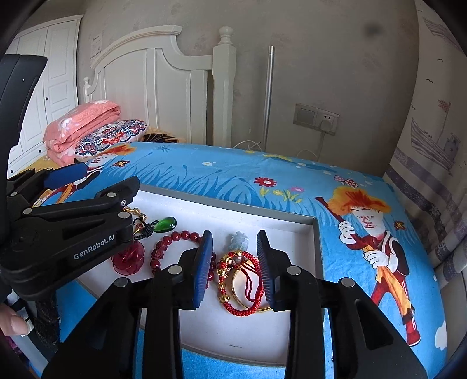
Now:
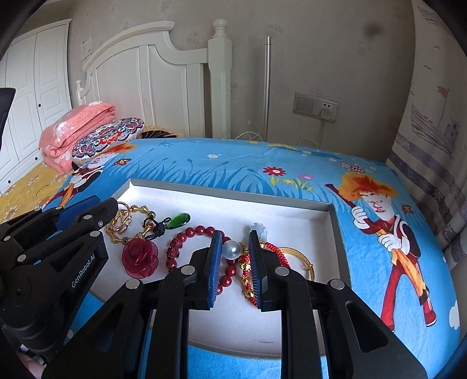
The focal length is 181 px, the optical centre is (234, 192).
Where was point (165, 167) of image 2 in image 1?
[160, 172]
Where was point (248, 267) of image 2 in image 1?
[224, 273]
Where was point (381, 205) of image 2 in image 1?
[371, 221]
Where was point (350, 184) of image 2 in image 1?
[342, 198]
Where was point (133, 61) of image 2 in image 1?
[140, 63]
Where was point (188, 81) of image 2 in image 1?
[192, 87]
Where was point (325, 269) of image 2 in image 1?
hidden
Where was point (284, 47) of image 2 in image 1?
[287, 57]
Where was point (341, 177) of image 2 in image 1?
[333, 190]
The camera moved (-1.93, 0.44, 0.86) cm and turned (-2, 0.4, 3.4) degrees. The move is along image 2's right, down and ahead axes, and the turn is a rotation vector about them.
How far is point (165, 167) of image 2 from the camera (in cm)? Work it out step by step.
Match in image 1: (160, 172)
Lens distortion: too large to triangulate
Depth ≈ 33.5 cm
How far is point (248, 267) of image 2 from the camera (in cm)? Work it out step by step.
Match in image 1: (224, 273)
Lens distortion: too large to triangulate
Depth ≈ 15.7 cm
